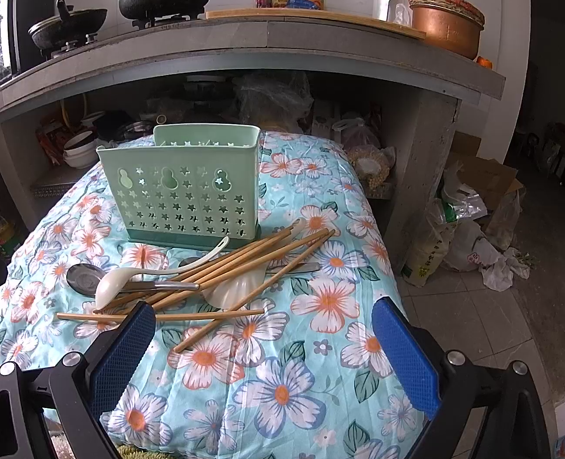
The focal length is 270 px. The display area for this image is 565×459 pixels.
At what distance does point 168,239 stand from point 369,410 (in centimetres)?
30.3

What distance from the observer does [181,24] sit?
0.39 metres

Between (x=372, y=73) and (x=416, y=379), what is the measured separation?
2.002 feet

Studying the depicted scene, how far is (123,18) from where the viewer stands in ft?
2.37

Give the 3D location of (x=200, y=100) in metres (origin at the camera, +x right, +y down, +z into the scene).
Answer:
(-0.292, -0.470, 0.864)

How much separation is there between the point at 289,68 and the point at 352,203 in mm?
336

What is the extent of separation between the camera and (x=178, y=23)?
385 millimetres

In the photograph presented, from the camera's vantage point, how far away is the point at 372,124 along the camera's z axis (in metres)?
0.87

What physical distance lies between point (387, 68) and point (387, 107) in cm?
29.0

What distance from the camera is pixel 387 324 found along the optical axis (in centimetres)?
9.8

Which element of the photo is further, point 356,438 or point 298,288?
point 298,288

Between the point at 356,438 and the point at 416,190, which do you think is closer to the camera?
the point at 356,438

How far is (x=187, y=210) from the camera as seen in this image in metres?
0.30

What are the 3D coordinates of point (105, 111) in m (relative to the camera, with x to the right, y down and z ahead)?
(-0.819, -0.557, 0.967)

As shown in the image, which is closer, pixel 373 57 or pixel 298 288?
pixel 298 288

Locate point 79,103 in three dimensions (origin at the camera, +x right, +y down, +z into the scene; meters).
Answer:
(-0.942, -0.604, 0.889)

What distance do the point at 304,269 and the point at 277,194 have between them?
14.2 cm

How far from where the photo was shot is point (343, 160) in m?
0.53

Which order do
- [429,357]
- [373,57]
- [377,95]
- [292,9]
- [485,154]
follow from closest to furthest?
[429,357]
[292,9]
[373,57]
[377,95]
[485,154]

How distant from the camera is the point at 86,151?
0.73m

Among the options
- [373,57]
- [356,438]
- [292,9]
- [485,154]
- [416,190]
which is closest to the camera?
[356,438]

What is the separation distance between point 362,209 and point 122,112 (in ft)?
3.88

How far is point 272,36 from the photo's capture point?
1.383 feet
